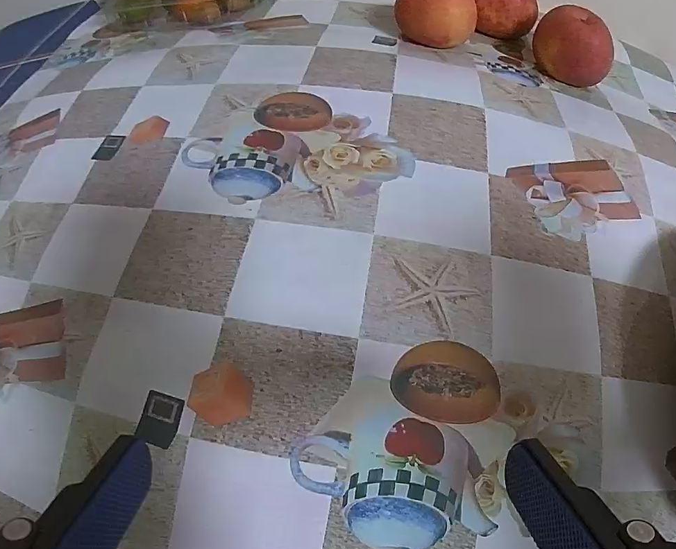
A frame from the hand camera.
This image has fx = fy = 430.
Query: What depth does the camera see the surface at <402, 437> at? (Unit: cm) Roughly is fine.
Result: 18 cm
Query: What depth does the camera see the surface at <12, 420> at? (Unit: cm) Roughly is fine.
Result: 17 cm
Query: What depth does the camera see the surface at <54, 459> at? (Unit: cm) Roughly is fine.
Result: 16 cm
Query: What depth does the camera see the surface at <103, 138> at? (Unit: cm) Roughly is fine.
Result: 27 cm
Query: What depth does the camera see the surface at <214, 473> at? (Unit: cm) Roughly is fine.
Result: 16 cm
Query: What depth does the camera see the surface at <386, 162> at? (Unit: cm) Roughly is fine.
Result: 26 cm
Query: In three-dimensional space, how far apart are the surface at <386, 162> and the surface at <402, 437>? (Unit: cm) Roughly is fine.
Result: 16 cm
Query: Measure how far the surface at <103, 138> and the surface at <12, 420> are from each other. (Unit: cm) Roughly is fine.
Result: 21 cm
